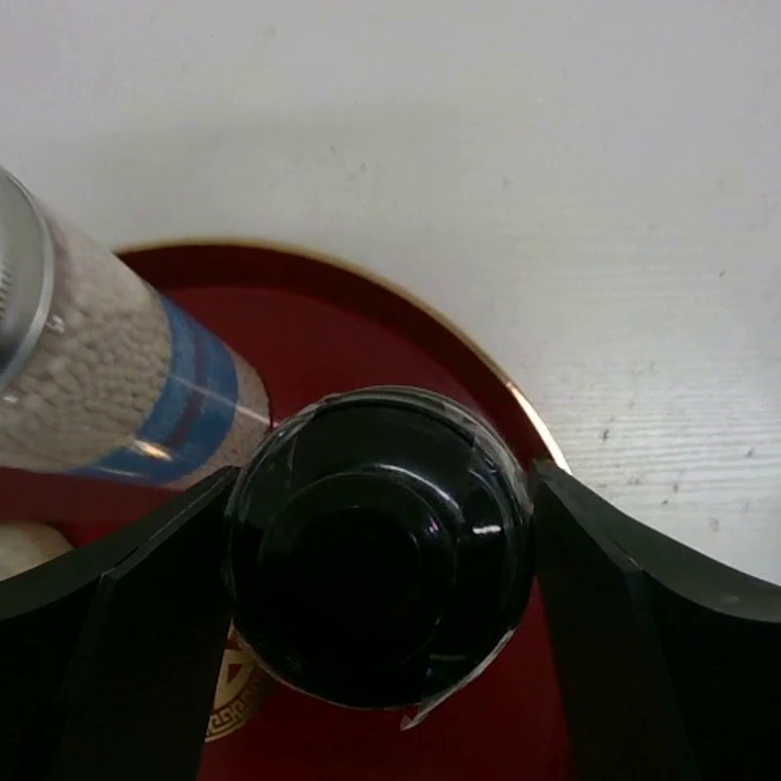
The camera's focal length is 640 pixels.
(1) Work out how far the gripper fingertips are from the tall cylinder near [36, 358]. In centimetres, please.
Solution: 7.6 cm.
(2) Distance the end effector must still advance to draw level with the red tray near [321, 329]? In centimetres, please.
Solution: 10.5 cm.
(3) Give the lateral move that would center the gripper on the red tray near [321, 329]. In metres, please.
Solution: 0.030 m to the left.
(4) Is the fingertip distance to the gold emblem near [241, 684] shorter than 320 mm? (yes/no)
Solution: Yes.
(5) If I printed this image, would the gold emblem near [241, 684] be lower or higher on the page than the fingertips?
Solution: Lower.
